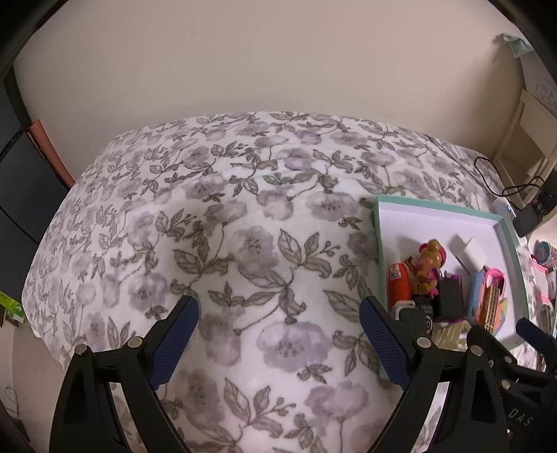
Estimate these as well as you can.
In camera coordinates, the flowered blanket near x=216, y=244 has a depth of 27.8cm.
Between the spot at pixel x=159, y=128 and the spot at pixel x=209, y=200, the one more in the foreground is the spot at pixel x=209, y=200.
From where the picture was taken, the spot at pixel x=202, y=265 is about 26.3cm away.
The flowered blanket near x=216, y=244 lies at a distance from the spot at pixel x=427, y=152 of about 45.6cm.
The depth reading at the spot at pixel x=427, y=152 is 35.1cm.
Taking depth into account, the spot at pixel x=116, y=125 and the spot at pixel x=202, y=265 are 73.3cm apart.
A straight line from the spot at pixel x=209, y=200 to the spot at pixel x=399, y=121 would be 47.4cm long.
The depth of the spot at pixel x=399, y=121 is 40.3cm.
